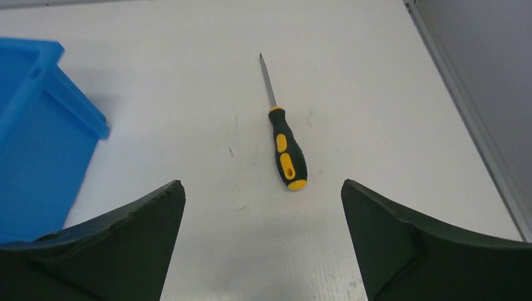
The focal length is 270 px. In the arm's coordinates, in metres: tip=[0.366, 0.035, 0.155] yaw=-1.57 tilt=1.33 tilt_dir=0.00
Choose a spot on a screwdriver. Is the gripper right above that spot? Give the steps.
Screwdriver: at (290, 163)
Where the gripper would land: (266, 230)
Gap right in the image ≈ 0.025 m
Gap up in the image ≈ 0.063 m
Image right, in the arm's axes = (cos(yaw), sin(yaw)) = (cos(-1.57), sin(-1.57)) = (0.001, -1.000)
Image up, in the arm's axes = (-sin(yaw), cos(yaw)) = (1.000, 0.001)
Move = gap right × image right + gap up × image up = 0.025 × (0.001, -1.000) + 0.063 × (1.000, 0.001) = (0.063, -0.025) m
Goal = tip + move = (0.366, 0.035) + (0.063, -0.025) = (0.429, 0.010) m
Distance to move = √(0.063² + (-0.025)²) = 0.068 m
Lined up (within 0.02 m)? 0.068 ≥ 0.02, so no
